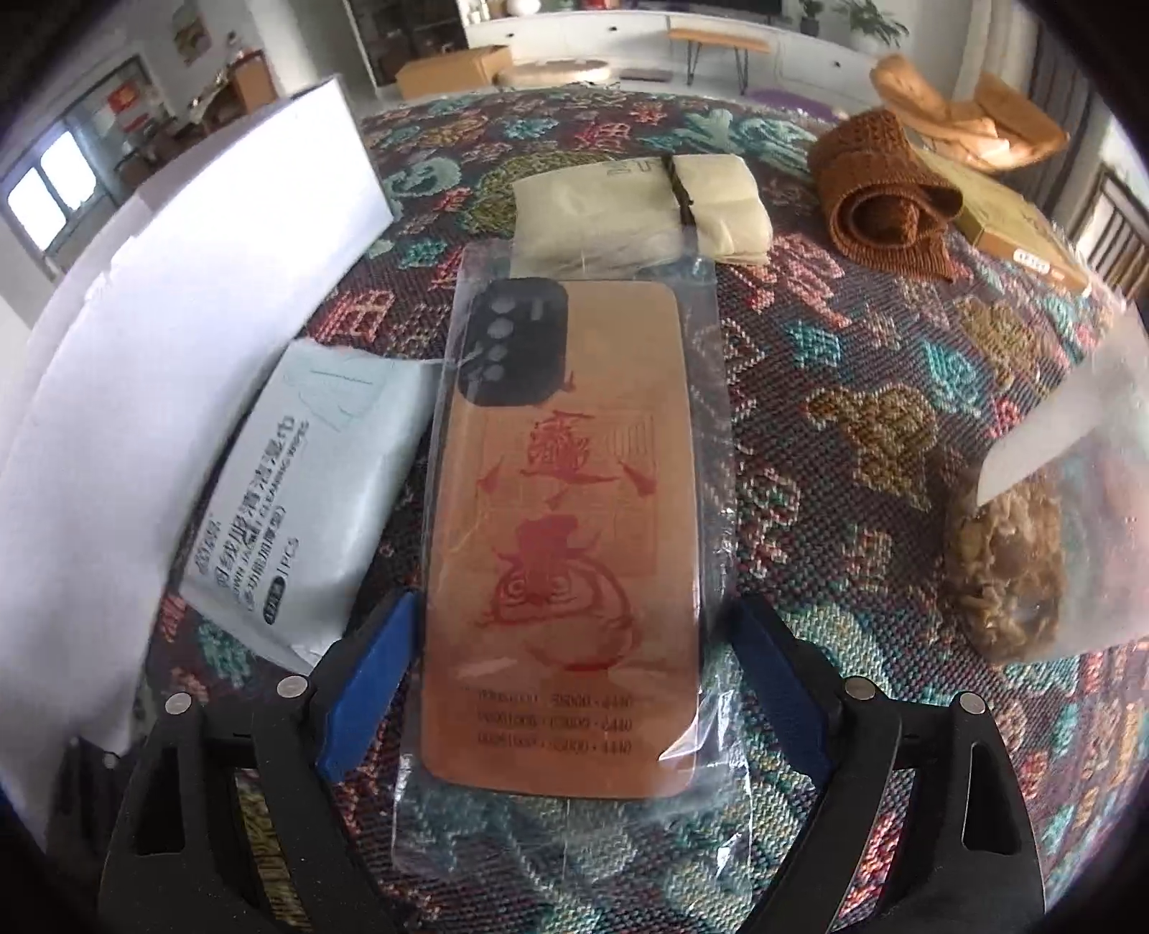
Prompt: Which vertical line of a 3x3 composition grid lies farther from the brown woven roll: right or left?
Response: left

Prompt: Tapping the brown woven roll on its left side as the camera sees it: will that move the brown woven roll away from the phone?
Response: yes

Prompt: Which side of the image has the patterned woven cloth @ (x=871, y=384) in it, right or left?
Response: right

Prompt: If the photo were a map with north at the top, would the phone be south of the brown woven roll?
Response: yes

